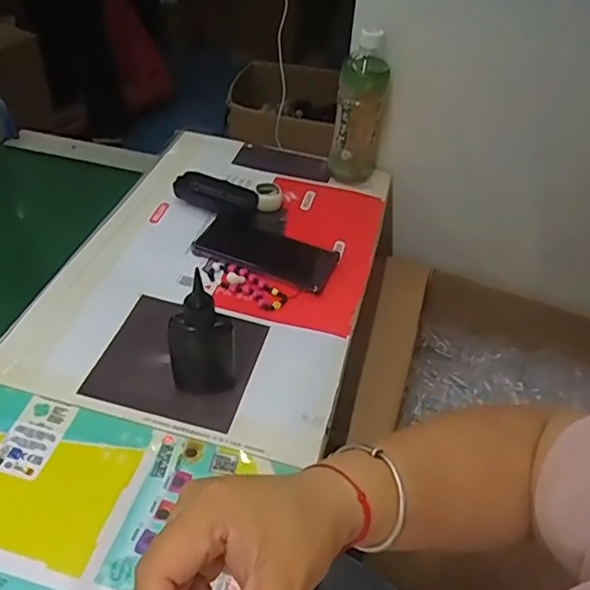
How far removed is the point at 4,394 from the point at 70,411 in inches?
2.45

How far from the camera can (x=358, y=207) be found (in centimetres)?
76.5

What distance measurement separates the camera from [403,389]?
84.4 centimetres

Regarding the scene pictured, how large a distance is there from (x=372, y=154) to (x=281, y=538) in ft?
2.045

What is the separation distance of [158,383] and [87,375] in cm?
6.9

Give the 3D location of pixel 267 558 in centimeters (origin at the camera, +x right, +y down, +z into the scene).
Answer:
(-1.2, 11.7, 25.2)

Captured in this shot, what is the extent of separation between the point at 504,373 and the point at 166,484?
601mm

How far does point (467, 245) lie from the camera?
91.6 cm

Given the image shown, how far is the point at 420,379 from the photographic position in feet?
2.862

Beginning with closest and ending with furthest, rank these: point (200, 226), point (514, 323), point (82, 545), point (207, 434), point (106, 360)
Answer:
point (82, 545), point (207, 434), point (106, 360), point (200, 226), point (514, 323)

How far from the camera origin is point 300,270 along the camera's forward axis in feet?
2.225

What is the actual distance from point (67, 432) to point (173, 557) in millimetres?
296

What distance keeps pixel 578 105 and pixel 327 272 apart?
0.315 meters

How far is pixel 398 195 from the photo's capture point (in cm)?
83.7

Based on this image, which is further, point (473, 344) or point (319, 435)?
point (473, 344)

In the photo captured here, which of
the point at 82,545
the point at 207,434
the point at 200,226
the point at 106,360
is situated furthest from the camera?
the point at 200,226

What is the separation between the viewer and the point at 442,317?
0.886 meters

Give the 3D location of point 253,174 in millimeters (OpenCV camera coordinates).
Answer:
(-60, -175, 824)

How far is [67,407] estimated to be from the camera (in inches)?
20.14

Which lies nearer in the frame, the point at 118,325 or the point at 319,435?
the point at 319,435

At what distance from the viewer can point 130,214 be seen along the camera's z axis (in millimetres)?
717

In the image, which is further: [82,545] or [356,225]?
[356,225]

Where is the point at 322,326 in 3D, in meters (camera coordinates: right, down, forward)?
(0.030, 0.034, 0.610)
